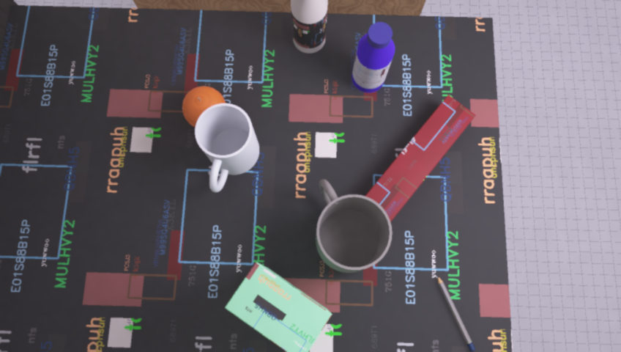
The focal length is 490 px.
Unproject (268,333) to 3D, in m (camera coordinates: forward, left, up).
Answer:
(0.504, 0.043, -0.161)

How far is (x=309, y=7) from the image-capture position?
0.636m

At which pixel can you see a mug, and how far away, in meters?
(351, 231), 0.680 meters

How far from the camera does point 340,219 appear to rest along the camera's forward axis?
68.4 centimetres

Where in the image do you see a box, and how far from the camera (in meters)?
(278, 310), 0.509 meters

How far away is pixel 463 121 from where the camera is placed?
2.231 ft

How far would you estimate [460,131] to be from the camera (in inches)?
26.64

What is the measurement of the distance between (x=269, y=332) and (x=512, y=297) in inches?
40.68

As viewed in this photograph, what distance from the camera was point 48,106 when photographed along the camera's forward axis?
72.6 cm

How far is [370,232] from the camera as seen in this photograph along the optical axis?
26.77 inches

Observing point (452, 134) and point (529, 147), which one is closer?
point (452, 134)

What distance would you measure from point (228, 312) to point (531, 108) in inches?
46.06

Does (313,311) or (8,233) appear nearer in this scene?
(313,311)

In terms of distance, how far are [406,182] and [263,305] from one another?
0.264m

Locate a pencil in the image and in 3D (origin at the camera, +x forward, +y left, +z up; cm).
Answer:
(456, 315), at (65.3, -19.4, -18.5)

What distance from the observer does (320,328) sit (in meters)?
0.505

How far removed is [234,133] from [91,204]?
0.734 ft

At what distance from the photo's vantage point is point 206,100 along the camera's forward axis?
0.670m

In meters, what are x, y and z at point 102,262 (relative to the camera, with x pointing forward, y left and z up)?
(0.675, 0.286, -0.118)
